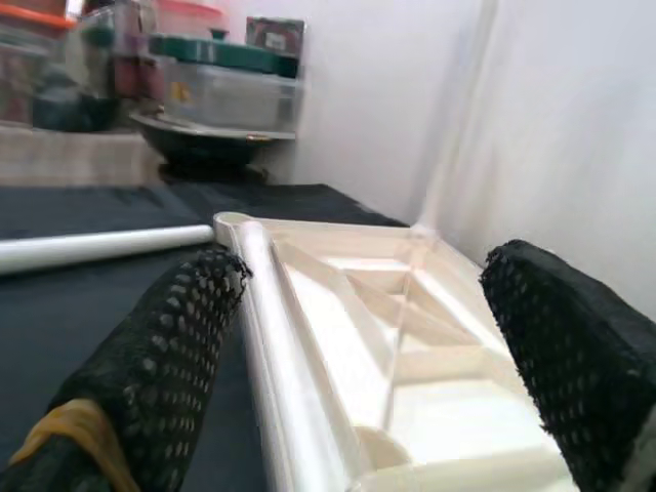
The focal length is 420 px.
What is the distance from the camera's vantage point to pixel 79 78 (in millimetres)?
1075

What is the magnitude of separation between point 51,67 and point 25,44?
0.065 meters

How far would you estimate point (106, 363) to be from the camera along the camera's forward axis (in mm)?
60

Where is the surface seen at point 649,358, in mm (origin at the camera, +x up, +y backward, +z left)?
(-16, -58, -45)

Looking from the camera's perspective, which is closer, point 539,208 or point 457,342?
point 457,342

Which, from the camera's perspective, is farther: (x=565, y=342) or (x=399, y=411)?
(x=399, y=411)

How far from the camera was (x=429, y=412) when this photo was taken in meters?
0.317

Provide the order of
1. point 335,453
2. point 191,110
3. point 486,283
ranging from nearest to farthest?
point 486,283 < point 335,453 < point 191,110

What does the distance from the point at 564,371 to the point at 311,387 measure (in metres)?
0.239

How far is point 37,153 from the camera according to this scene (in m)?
1.041

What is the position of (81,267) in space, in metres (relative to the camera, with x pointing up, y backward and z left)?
(-0.027, -0.466, 0.279)

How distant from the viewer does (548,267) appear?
0.258 feet

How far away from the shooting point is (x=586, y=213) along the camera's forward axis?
60.9cm

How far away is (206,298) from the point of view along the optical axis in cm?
8.0

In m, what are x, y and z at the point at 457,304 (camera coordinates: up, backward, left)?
(-0.072, -0.477, -0.151)

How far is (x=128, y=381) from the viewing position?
0.190 ft

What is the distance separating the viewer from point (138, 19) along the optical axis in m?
1.197

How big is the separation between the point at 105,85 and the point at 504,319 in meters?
1.315

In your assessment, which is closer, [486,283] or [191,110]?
[486,283]

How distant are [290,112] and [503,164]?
0.605m

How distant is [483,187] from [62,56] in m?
1.065

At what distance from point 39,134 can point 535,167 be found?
3.725 feet

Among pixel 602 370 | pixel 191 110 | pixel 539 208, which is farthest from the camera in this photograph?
pixel 191 110
